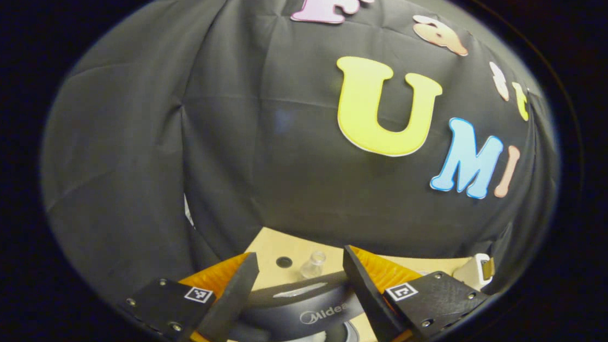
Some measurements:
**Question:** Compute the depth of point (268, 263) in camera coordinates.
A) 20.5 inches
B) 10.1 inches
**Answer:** A) 20.5 inches

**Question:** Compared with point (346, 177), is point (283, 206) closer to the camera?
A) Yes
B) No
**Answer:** B) No

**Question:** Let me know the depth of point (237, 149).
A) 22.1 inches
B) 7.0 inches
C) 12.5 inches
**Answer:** A) 22.1 inches

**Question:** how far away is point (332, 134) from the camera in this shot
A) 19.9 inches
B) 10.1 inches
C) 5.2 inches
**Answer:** A) 19.9 inches

